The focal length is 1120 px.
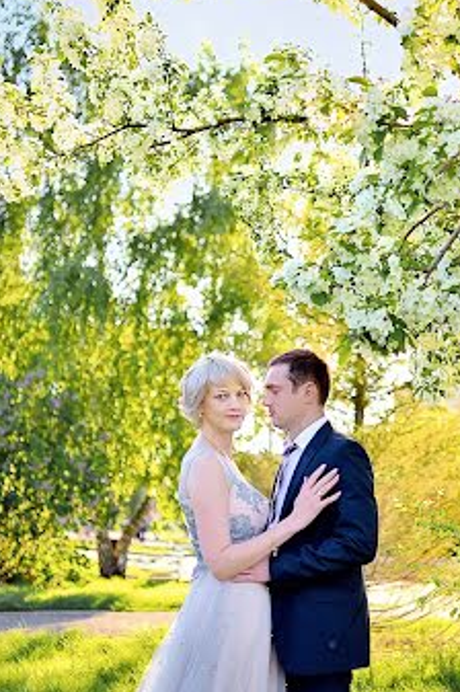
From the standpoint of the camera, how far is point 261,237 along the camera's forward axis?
211 inches

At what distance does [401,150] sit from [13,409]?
44.7 feet

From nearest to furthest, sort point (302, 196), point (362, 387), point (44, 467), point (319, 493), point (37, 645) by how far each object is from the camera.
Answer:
point (319, 493) → point (302, 196) → point (37, 645) → point (362, 387) → point (44, 467)

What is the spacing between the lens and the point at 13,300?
18089mm

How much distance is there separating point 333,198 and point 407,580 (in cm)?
549

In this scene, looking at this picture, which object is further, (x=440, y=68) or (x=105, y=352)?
(x=105, y=352)

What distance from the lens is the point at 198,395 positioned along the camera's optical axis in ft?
14.2

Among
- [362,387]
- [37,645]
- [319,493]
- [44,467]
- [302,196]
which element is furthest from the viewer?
[44,467]

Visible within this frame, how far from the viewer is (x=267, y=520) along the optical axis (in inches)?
172

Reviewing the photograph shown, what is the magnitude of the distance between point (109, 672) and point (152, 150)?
4388 millimetres

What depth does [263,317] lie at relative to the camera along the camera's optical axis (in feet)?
51.1

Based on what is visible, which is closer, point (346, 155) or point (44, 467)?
point (346, 155)

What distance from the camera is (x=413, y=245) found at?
329 cm

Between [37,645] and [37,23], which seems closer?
[37,645]

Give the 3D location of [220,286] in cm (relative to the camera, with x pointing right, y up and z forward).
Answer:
(-14, 91, 1733)

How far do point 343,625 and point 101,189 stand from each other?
14373 mm

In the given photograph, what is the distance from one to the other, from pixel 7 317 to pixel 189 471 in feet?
46.9

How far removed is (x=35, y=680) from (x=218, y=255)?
1011 centimetres

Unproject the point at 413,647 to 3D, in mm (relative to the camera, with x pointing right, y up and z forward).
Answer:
(1450, -2386, 8683)

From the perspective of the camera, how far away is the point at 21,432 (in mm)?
16197

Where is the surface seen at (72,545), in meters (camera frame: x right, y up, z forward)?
(-2.42, -3.07, 17.30)

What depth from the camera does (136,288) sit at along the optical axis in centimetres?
1745

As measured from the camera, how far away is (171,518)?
18.9m
